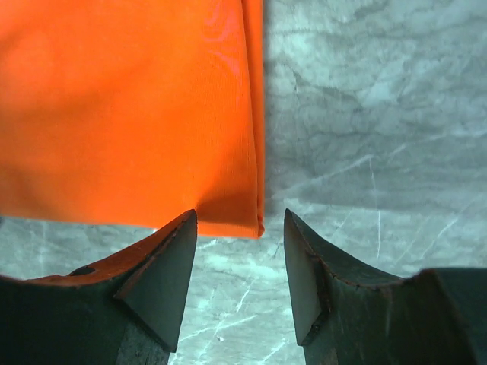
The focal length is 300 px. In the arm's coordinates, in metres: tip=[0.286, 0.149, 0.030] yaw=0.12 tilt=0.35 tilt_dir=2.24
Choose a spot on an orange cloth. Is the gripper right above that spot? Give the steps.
Orange cloth: pixel (132, 98)
Spot straight below the gripper: (243, 204)
Error right in the picture: about -0.052 m
Error up in the picture: about 0.055 m
Picture right, in the arm's axes = (cos(yaw), sin(yaw)) = (cos(0.12), sin(0.12)) = (0.993, 0.120)
Picture up, in the arm's axes = (-sin(yaw), cos(yaw)) = (-0.120, 0.993)
Move = error right * picture right + error up * picture up = -0.052 * (0.993, 0.120) + 0.055 * (-0.120, 0.993) = (-0.058, 0.048) m
New position = tip + move = (0.286, 0.149) + (-0.058, 0.048) = (0.228, 0.197) m
Distance to move = sqrt((-0.058)^2 + 0.048^2) = 0.075 m
Lined up (within 0.02 m)? 0.075 >= 0.02, so no
